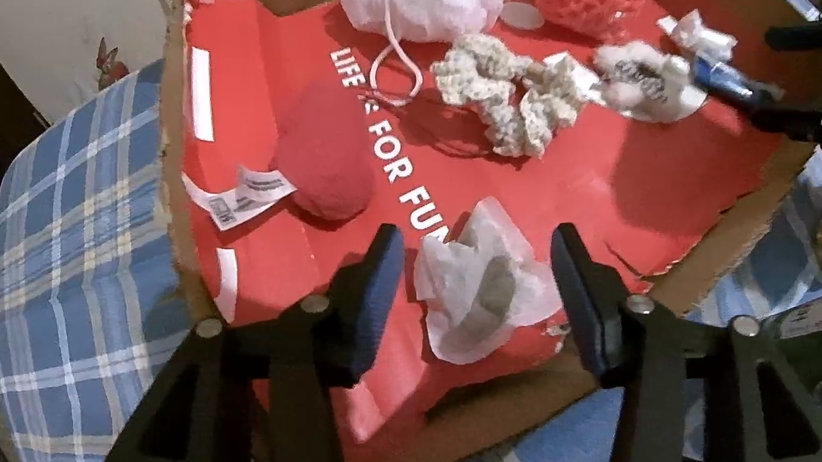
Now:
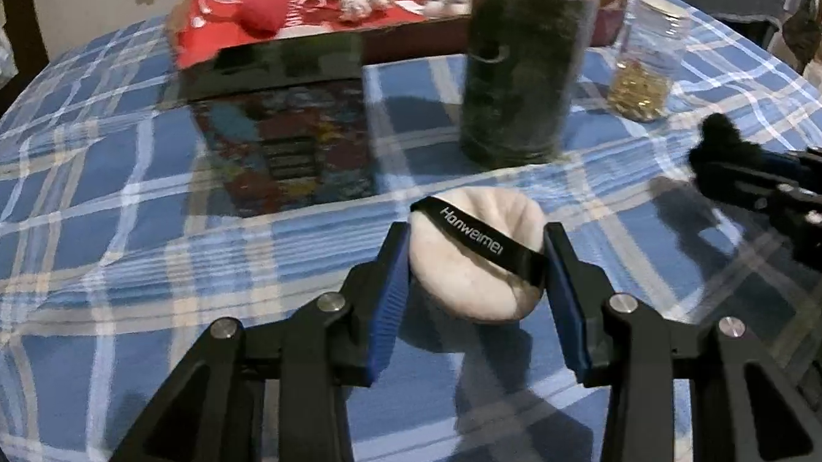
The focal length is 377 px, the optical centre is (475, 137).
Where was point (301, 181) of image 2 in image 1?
out of view
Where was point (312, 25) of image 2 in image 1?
[424, 150]
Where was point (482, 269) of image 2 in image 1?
out of view
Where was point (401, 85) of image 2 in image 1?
hidden
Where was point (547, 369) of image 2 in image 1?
out of view
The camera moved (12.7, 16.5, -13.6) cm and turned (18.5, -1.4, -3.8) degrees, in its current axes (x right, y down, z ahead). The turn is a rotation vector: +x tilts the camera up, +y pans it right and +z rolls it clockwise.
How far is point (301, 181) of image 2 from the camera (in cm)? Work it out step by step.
In image 1: out of view, so can't triangulate
Depth by eye ≈ 14.4 cm
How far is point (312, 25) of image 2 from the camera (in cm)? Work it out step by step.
In image 1: (424, 150)
Lens distortion: too large to triangulate
Depth by eye ≈ 30.5 cm
